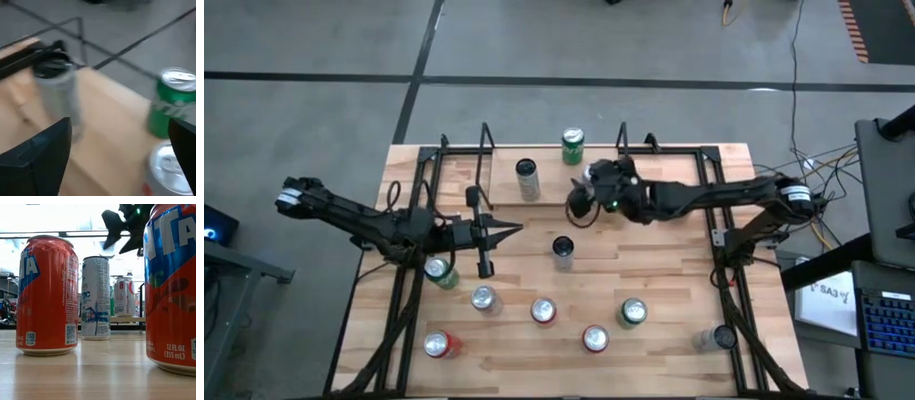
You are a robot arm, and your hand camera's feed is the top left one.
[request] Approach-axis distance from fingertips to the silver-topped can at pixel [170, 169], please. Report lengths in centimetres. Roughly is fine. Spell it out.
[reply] Four centimetres.
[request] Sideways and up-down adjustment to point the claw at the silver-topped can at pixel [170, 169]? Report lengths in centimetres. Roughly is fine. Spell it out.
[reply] Right: five centimetres; down: seven centimetres.
